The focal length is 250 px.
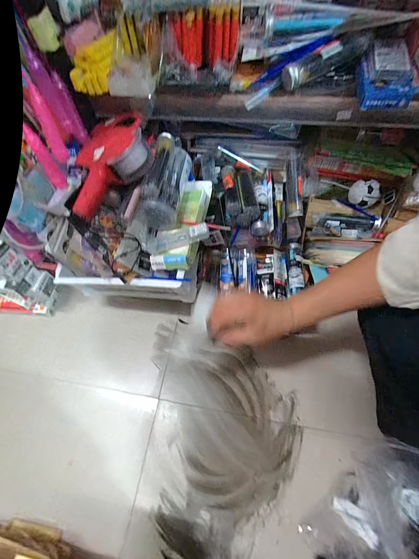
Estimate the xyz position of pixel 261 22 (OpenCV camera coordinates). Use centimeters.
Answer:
(8.3, -40.8, 40.0)

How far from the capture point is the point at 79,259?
46.6cm

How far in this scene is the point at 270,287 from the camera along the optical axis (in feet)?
1.75

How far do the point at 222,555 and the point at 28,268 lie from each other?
0.68m

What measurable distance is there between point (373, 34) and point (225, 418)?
70.9 cm

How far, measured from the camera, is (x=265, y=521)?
1.475 feet

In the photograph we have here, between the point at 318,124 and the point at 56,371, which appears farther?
the point at 56,371

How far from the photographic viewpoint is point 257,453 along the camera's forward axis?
1.643ft

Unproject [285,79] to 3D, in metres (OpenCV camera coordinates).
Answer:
(0.115, -0.302, 0.379)

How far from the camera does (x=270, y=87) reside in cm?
39.5

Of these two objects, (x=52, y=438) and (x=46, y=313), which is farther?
(x=46, y=313)

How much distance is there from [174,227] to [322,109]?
315 mm

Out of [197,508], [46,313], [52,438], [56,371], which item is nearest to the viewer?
[197,508]

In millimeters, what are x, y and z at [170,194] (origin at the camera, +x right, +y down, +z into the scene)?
(-71, -155, 456)

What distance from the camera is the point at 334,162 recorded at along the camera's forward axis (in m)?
0.51

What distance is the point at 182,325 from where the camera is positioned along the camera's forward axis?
63.5cm

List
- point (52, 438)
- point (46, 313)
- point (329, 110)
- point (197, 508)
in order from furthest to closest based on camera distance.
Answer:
point (46, 313), point (52, 438), point (197, 508), point (329, 110)

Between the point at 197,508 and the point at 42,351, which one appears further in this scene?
the point at 42,351

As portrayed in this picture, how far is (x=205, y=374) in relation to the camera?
0.58m

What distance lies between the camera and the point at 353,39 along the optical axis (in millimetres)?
371

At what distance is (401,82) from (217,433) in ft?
2.20

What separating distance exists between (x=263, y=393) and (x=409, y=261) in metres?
0.39

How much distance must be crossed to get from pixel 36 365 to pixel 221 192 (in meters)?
0.60
